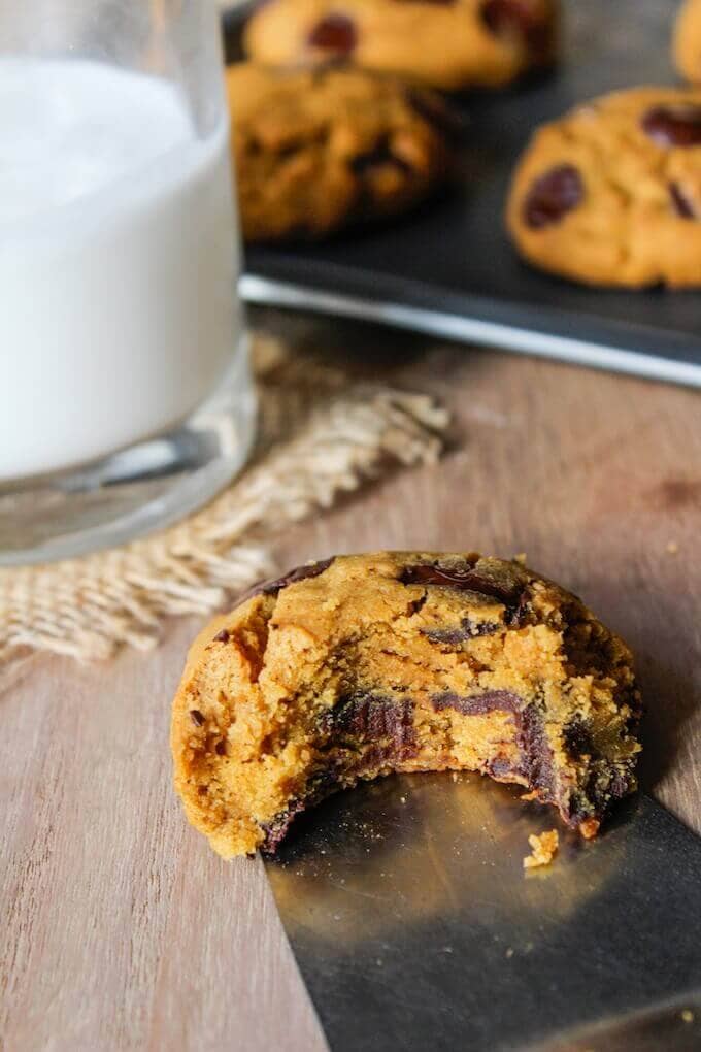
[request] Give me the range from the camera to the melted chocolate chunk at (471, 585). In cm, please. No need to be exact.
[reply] 30 cm
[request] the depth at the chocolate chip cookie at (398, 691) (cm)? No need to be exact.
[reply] 30 cm
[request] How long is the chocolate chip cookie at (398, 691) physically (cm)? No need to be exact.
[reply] 7 cm
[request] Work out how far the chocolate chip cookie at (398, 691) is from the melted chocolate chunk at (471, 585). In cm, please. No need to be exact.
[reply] 2 cm
